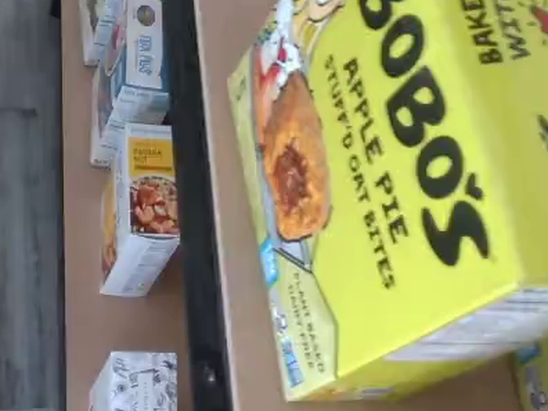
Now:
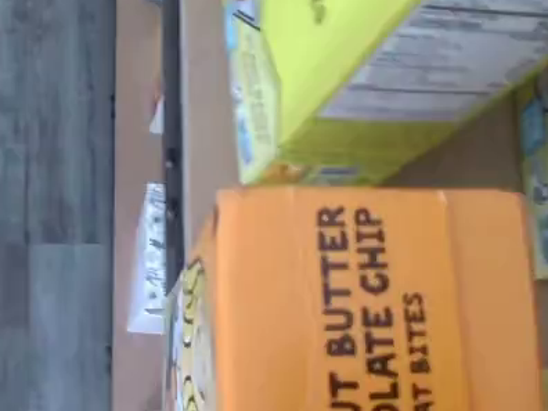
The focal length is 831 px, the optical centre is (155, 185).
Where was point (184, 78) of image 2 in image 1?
[227, 301]
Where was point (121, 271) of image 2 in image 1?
out of view
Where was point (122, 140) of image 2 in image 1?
[73, 303]
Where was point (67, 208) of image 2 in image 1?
[15, 372]
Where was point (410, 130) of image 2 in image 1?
[452, 365]
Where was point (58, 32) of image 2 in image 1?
[4, 196]
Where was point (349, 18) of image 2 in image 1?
[425, 294]
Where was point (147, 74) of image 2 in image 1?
[95, 237]
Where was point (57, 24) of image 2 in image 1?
[3, 188]
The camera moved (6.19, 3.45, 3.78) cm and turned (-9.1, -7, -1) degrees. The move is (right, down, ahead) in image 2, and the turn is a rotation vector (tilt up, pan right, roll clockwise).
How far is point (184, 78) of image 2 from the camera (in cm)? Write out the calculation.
Match in image 1: (227, 301)
Lens distortion: small
Without the rotation = (227, 301) rotated by (9.1, 7, 1) degrees = (329, 171)
Disparity in x = 329 - 184 = 145 px
Pixels from centre = 329 - 155 = 174 px
Depth = (focal length × move right - pixels from centre × move ahead) / disparity = (831 × 6.19 - 174 × 3.78) / 145 = (5143.89 - 657.72) / 145 = 4486.17 / 145 = 30.9 cm
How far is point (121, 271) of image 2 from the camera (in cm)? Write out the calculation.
Match in image 1: out of view, so can't triangulate
Depth ≈ 94.1 cm
